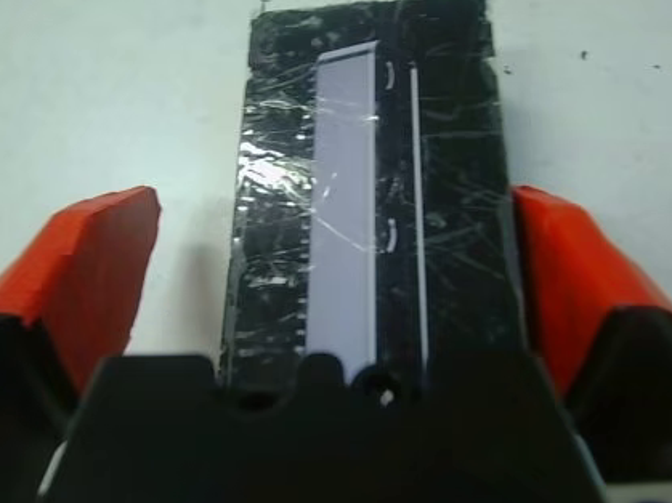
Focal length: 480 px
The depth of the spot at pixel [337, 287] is 4.0 inches.
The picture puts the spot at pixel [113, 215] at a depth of 3.9 inches.
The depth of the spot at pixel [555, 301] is 3.6 inches.
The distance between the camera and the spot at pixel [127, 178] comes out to 6.3 inches.
